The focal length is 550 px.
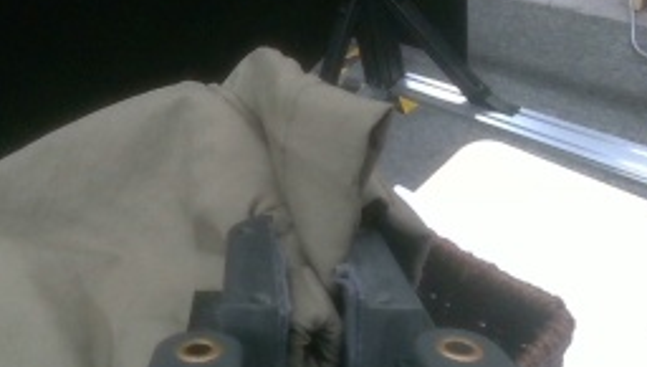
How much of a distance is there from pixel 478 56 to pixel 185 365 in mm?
1655

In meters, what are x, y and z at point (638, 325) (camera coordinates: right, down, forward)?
(0.189, 0.087, 0.355)

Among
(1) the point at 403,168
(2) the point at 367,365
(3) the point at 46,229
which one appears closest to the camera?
(2) the point at 367,365

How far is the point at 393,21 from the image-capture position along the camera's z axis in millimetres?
1451

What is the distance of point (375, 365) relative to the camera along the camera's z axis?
0.08 meters

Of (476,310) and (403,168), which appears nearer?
(476,310)

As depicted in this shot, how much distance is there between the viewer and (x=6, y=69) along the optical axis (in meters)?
0.90

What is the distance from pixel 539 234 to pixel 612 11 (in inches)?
56.09

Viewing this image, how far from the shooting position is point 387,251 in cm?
9.2

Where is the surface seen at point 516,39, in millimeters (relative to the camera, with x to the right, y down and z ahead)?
(523, -393, 1629)

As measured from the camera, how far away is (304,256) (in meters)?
0.09

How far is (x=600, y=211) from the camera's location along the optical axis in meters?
0.43

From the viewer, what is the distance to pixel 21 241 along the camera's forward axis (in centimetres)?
16.6

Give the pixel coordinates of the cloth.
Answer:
[29, 287]

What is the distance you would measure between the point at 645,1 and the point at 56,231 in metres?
1.74

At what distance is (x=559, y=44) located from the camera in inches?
61.96

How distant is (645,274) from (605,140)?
1.00 meters

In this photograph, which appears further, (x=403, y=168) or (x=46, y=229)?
(x=403, y=168)
